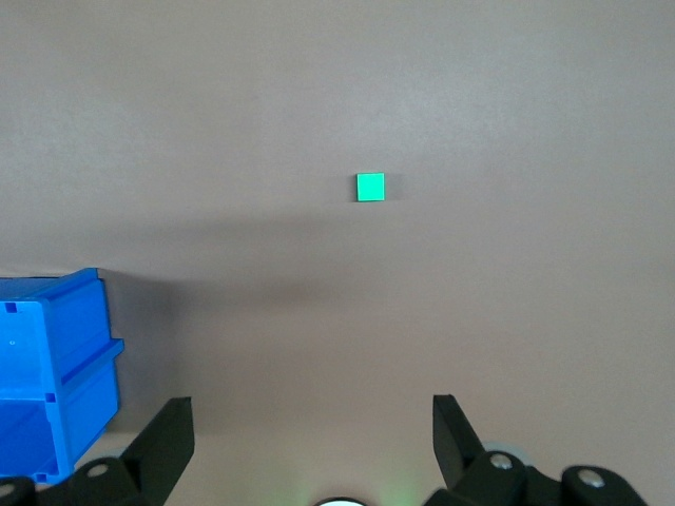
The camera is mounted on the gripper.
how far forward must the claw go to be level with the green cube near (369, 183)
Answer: 399 millimeters
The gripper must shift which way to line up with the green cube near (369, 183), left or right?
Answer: Right
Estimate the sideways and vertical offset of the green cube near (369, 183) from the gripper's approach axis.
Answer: Right: 54 millimeters, up: 109 millimeters
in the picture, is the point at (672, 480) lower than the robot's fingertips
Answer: Yes
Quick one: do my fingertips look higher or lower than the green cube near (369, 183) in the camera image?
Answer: Lower
